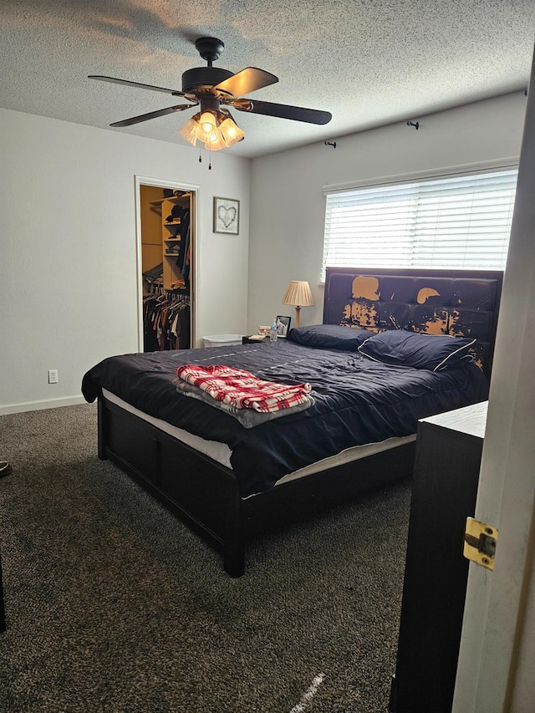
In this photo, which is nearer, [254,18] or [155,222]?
[254,18]

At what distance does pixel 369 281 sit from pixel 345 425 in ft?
6.87

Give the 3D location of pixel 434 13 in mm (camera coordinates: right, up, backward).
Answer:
(807, 1659, -2238)

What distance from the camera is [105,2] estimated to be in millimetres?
2221

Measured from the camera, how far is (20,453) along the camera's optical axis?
3.29 metres

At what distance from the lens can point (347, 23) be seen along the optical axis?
2.36 metres

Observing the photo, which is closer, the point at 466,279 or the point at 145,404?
the point at 145,404

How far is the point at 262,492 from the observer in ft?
6.77

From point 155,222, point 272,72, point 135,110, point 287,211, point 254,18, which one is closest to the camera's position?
point 254,18

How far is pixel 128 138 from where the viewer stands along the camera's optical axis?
4469 mm

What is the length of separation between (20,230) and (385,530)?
3777 mm

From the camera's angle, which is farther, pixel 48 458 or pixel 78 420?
pixel 78 420

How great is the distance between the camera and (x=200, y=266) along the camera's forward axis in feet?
17.0

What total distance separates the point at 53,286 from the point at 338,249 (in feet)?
8.88

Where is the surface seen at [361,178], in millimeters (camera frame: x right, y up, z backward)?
(860, 1628, -4227)

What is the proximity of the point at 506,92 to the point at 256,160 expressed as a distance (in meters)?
2.84

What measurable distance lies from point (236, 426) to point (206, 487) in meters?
0.41

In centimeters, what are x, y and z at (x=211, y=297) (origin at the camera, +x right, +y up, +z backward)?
(-64, 68, -534)

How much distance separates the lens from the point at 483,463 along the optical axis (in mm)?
666

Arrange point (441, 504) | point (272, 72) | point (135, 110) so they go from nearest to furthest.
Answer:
point (441, 504)
point (272, 72)
point (135, 110)

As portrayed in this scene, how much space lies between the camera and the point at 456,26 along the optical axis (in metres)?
2.34

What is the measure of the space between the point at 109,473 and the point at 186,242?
322cm

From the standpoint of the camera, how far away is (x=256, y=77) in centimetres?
215
